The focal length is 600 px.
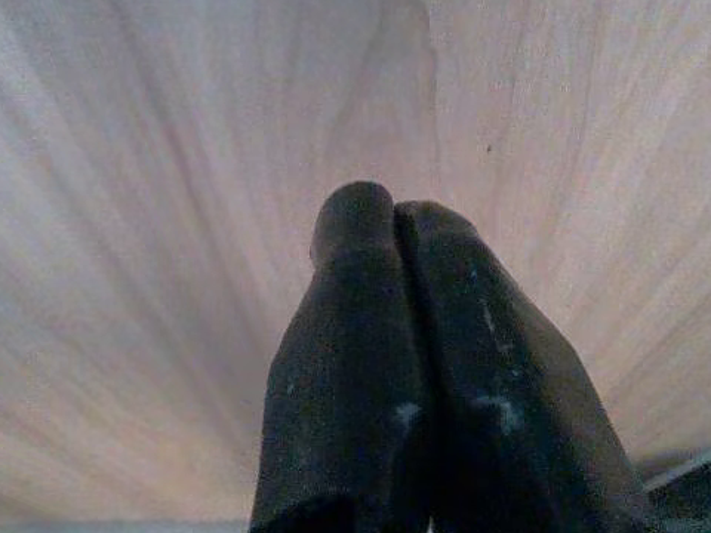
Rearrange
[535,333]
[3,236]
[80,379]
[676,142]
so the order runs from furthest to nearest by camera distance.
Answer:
[80,379]
[3,236]
[676,142]
[535,333]

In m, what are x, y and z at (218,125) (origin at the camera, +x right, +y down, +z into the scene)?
(-0.036, -0.037, 0.152)

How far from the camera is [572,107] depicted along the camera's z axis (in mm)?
147

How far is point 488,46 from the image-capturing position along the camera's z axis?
131 mm

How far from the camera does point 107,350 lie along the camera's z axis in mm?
272

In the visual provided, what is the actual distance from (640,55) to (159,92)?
0.114 metres

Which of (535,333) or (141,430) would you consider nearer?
(535,333)

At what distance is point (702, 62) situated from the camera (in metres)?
0.136

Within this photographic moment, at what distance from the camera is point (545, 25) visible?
12.7 centimetres

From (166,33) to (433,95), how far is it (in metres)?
0.064

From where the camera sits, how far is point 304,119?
0.493 ft

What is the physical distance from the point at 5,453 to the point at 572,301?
1.346ft

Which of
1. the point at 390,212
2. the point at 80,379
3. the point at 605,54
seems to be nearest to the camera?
the point at 390,212

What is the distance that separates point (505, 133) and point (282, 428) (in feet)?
0.392

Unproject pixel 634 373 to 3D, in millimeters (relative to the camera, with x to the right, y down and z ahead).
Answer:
(141, 54, 306)

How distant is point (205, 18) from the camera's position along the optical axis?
0.124 meters

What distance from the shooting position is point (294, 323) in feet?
0.223

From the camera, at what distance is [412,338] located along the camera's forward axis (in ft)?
0.205

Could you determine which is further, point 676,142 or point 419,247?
point 676,142

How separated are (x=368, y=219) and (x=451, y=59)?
0.068m

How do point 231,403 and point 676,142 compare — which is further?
point 231,403

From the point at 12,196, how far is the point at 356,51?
11.6cm

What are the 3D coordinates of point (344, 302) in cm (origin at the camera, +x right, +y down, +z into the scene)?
(-0.1, 0.4, 6.4)
